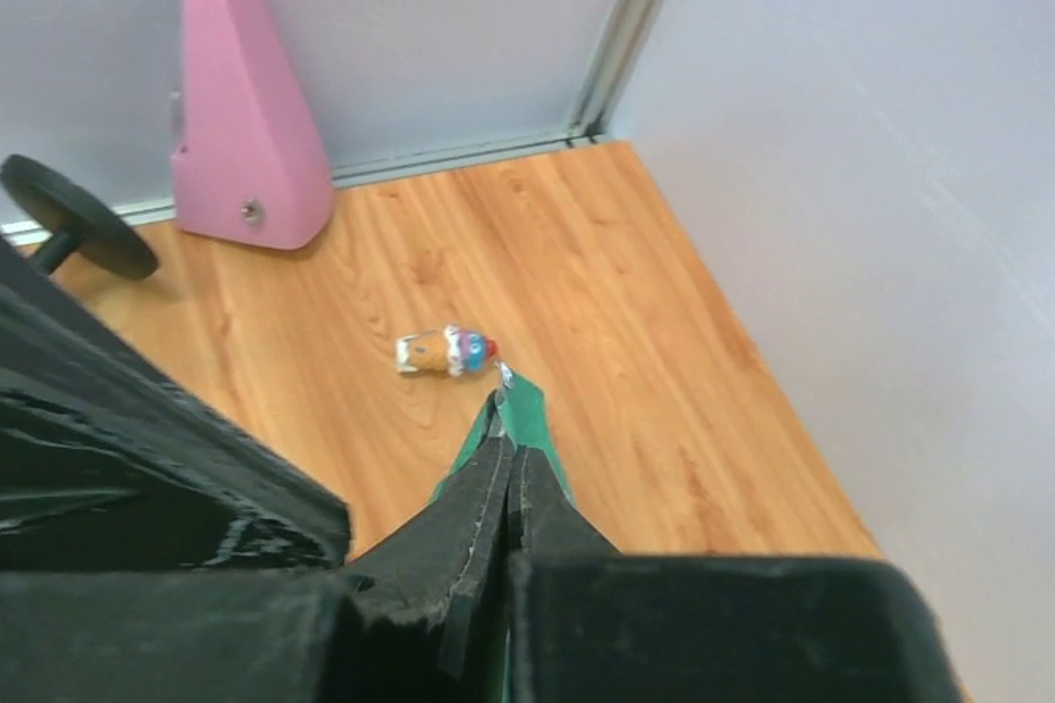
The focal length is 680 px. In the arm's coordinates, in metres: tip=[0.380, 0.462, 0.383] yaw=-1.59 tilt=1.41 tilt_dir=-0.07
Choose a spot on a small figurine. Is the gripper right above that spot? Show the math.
Small figurine: pixel (451, 349)
Where the gripper would land: (379, 665)
Gap right in the image ≈ 0.027 m
Gap up in the image ≈ 0.227 m
Image right, in the arm's axes = (cos(yaw), sin(yaw)) = (cos(-1.59), sin(-1.59)) = (-0.019, -1.000)
Image up, in the arm's axes = (-sin(yaw), cos(yaw)) = (1.000, -0.019)
Move = gap right · image right + gap up · image up = 0.027 · (-0.019, -1.000) + 0.227 · (1.000, -0.019) = (0.226, -0.031) m
Goal = tip + move = (0.380, 0.462) + (0.226, -0.031) = (0.606, 0.431) m
Distance to move = √(0.226² + (-0.031)²) = 0.228 m
Lined up (within 0.02 m)? 0.228 ≥ 0.02, so no
